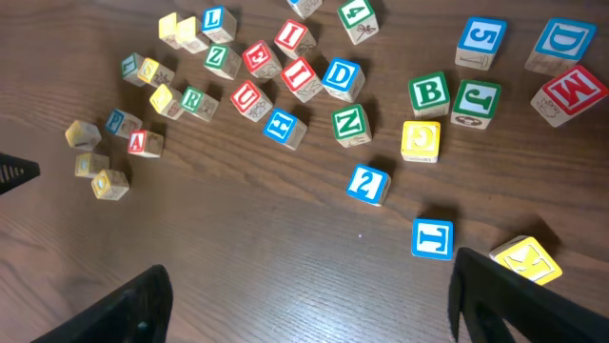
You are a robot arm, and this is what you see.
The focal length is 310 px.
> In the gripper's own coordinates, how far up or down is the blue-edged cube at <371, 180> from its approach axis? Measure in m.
0.051 m down
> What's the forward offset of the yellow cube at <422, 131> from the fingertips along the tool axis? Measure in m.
About 0.182 m
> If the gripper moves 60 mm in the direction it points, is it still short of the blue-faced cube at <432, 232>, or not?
Yes
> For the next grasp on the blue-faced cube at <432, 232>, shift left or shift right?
Right
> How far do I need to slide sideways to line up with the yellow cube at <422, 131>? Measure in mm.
102 mm to the right
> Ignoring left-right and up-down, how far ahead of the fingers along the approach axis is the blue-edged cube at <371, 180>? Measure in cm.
About 17.3 cm
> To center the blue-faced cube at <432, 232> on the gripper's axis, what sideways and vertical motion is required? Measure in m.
0.104 m to the right / 0.077 m down
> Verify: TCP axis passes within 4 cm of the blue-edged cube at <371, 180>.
No
